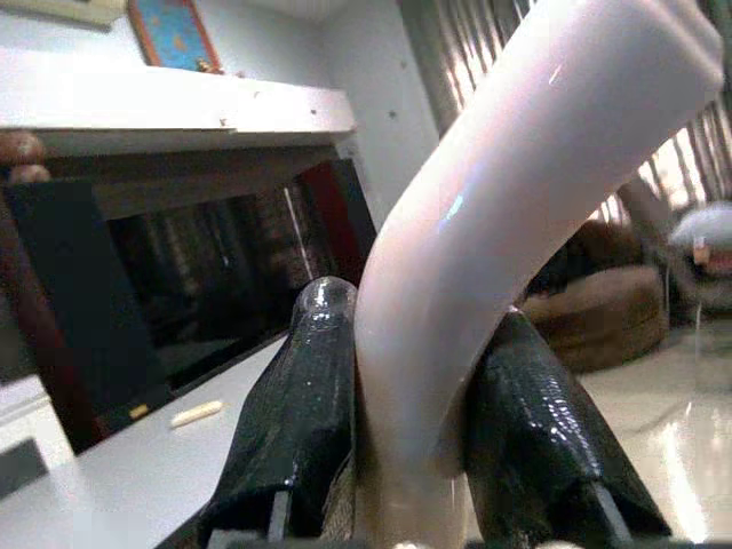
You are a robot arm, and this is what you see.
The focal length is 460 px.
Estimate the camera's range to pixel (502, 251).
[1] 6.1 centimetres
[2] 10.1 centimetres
[1]
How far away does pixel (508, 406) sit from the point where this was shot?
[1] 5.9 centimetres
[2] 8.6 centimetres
[1]
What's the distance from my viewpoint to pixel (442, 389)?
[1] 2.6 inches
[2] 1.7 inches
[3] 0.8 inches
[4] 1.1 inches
[1]
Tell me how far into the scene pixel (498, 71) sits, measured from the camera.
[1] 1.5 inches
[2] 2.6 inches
[2]
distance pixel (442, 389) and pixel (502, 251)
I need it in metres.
0.022 metres.
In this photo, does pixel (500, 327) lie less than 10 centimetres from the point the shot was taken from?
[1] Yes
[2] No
[1]
